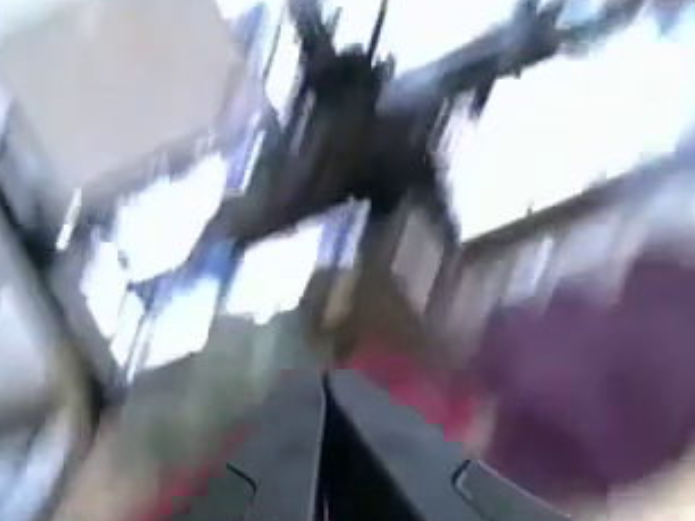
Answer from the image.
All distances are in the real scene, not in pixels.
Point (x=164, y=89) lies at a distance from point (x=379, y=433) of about 102cm.
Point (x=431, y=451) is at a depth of 8cm.
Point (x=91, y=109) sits 102cm from the camera.
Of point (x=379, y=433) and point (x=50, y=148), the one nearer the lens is point (x=379, y=433).
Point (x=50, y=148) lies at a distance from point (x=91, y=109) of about 8cm.
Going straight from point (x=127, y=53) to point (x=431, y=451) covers 105cm.
